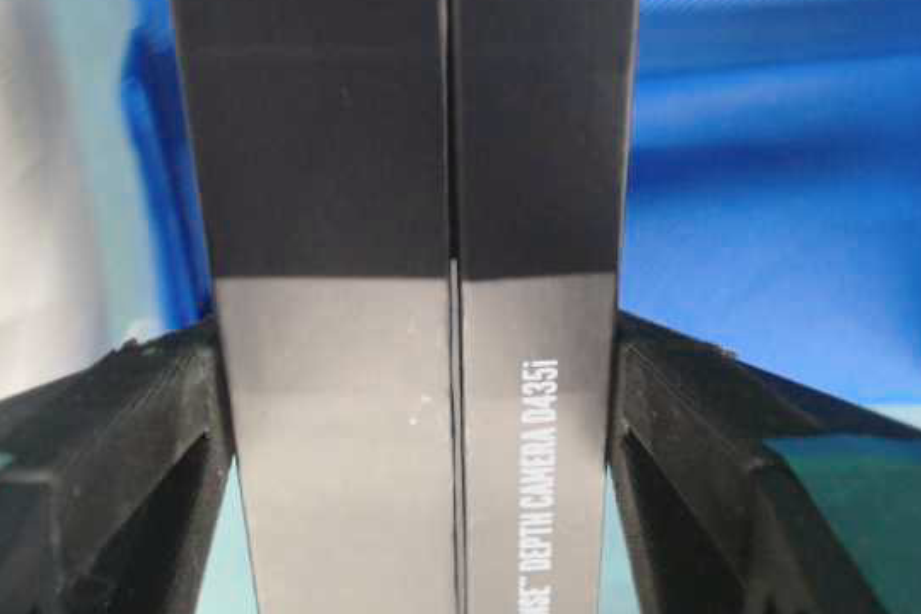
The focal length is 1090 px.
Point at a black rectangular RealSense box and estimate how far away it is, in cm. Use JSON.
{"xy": [408, 63], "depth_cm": 12.7}
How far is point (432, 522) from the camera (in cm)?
15.4
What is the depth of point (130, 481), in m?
0.122
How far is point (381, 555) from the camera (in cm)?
15.6
